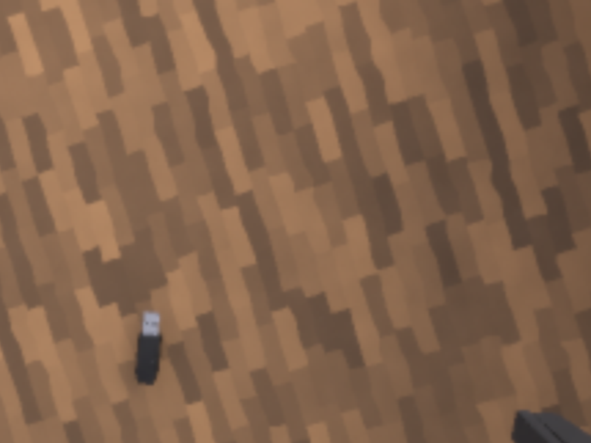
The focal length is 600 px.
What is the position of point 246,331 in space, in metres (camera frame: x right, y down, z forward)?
(-0.028, 0.062, 0.336)

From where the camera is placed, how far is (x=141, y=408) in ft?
1.071

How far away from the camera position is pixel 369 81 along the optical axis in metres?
0.350

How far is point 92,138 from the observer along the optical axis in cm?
33.0

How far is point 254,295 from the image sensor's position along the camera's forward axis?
33.7 cm

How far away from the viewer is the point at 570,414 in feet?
1.168

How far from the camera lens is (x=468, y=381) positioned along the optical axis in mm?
350

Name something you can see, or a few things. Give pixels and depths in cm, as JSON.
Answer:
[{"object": "plug", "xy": [149, 350], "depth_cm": 31.8}]

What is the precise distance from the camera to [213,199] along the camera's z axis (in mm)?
337

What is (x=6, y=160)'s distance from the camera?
323mm
